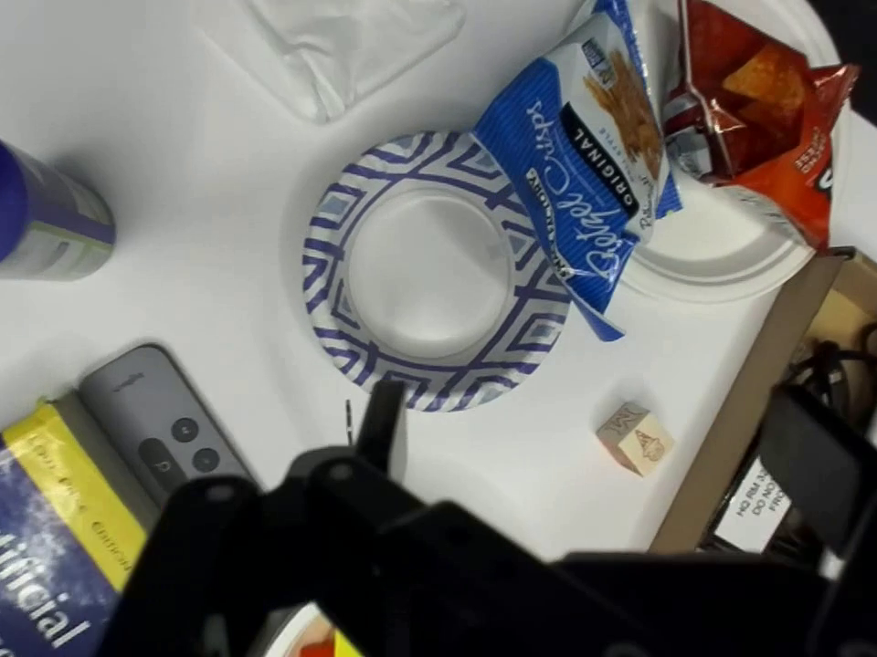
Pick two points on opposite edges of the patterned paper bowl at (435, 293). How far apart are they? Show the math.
Physical size ≈ 14.4 cm
Edges: (361, 157), (485, 401)
Apparent size = √((485 - 361)² + (401 - 157)²) = 274 px
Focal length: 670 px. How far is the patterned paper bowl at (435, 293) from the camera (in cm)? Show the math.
Depth = focal length × physical size / apparent size = 670 × 14.4 / 274 = 35.2 cm
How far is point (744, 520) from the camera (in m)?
0.421
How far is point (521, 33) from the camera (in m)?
0.396
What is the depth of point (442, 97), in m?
0.385
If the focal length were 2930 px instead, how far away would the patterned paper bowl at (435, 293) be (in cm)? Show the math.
Depth = focal length × physical size / apparent size = 2930 × 14.4 / 274 = 154.0 cm
